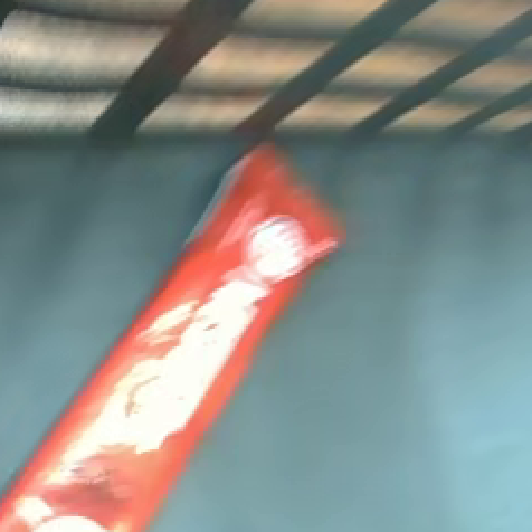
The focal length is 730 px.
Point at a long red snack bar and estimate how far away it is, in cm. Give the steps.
Pixel: (153, 399)
Endpoints: (74, 398), (182, 468)
Span in pixels = sqrt((182 - 74)^2 + (468 - 398)^2) = 129 px
Actual span ≈ 3.2 cm
Depth = focal length * actual span / span in pixels = 730 * 3.2 / 129 = 18.1 cm
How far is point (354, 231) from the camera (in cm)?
21.3
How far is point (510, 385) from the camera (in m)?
0.242
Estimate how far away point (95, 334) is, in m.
0.168
